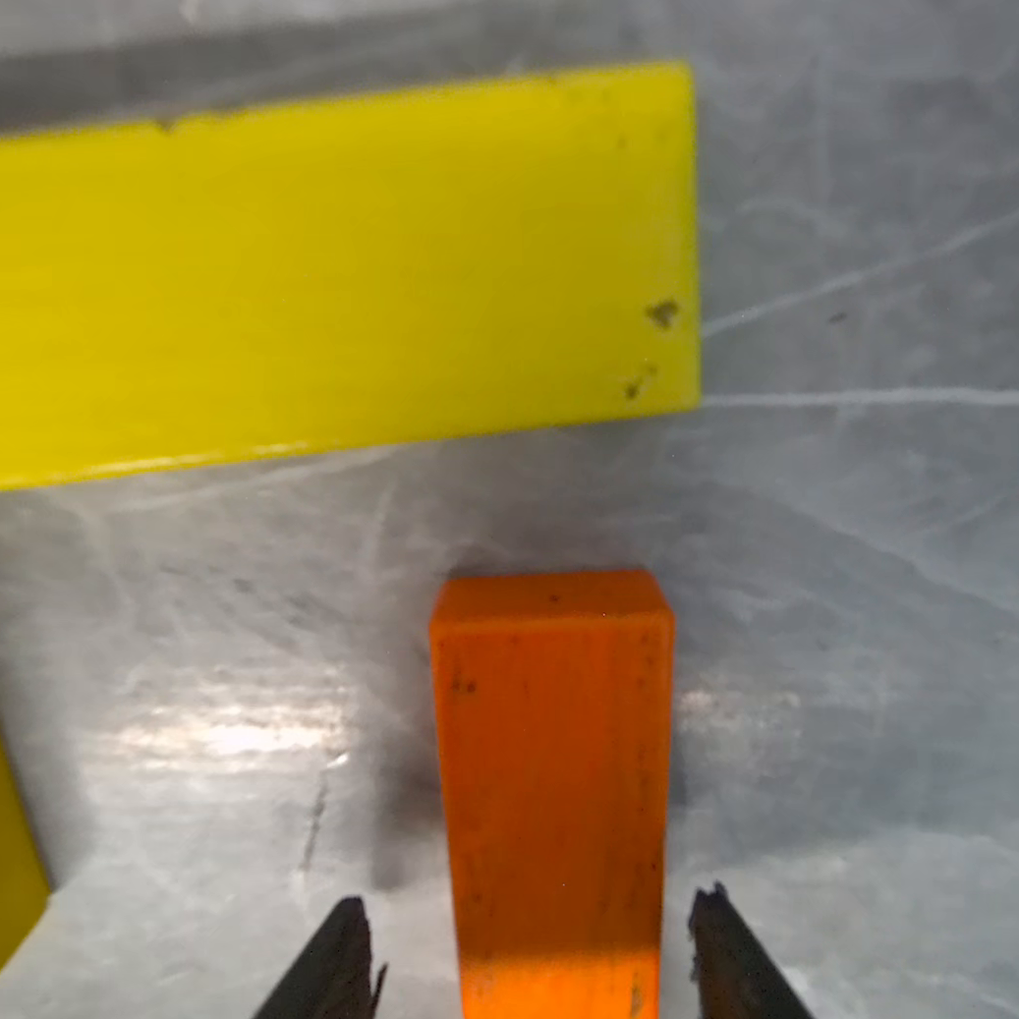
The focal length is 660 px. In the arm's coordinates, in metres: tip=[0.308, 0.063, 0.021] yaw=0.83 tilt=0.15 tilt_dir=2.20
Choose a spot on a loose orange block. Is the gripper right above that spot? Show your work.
Loose orange block: pixel (551, 779)
Spot straight below the gripper: (539, 936)
Gap right in the image ≈ 0.001 m
Gap up in the image ≈ 0.028 m
Image right, in the arm's axes = (cos(yaw), sin(yaw)) = (cos(0.83), sin(0.83)) = (0.675, 0.738)
Image up, in the arm's axes = (-sin(yaw), cos(yaw)) = (-0.738, 0.675)
Move = gap right * image right + gap up * image up = 0.001 * (0.675, 0.738) + 0.028 * (-0.738, 0.675) = (-0.020, 0.020) m
Goal = tip + move = (0.308, 0.063) + (-0.020, 0.020) = (0.288, 0.083) m
Distance to move = sqrt((-0.020)^2 + 0.020^2) = 0.028 m
Lined up (within 0.02 m)? 0.028 >= 0.02, so no
